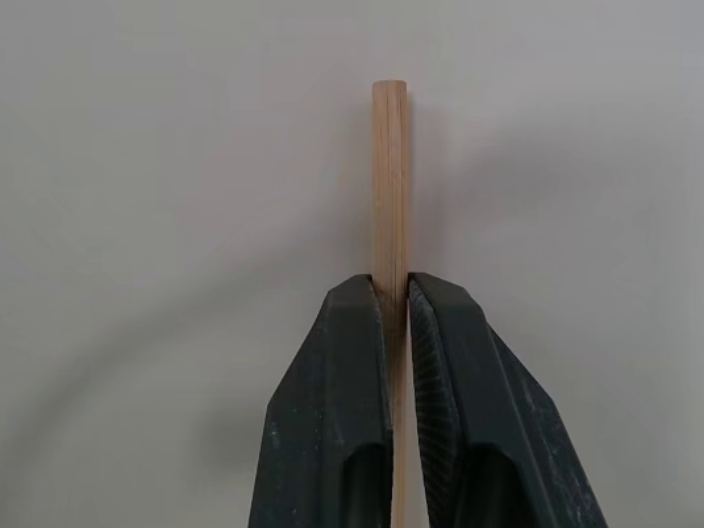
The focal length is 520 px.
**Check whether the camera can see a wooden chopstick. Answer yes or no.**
Yes

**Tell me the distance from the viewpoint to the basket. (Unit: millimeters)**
Not in view

